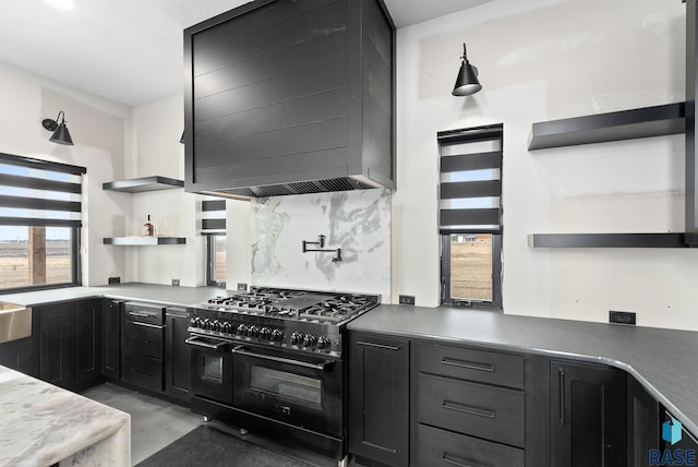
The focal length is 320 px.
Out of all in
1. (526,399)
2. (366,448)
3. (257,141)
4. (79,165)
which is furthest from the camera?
(79,165)

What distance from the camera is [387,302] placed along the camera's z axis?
265cm

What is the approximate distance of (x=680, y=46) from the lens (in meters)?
1.91

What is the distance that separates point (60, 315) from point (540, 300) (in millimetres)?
4041

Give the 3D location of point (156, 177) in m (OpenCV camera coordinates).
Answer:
(-2.07, -0.60, 3.43)

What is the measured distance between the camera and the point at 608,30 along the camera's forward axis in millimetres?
2053

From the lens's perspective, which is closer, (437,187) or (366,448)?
(366,448)

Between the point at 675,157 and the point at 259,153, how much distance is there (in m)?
2.69

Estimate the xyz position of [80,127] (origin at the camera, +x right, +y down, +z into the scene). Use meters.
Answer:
(-3.07, -1.21, 3.65)

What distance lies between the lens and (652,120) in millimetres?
1734

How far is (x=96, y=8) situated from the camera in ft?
7.88

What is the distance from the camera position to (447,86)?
250cm

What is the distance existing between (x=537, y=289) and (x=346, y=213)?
1562 millimetres

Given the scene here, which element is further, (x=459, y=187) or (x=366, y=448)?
(x=459, y=187)

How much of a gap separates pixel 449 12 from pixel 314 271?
2363mm

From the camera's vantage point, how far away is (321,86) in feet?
7.14

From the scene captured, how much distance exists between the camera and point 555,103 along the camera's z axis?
2184mm

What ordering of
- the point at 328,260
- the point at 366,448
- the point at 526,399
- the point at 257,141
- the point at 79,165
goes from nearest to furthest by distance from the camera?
the point at 526,399 < the point at 366,448 < the point at 257,141 < the point at 328,260 < the point at 79,165

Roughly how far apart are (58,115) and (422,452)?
4676 millimetres

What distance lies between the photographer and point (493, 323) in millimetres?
2070

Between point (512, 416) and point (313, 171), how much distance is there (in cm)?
185

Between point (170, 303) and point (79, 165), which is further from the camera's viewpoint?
point (79, 165)

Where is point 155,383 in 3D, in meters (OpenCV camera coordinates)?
(-1.74, 1.35, 2.88)
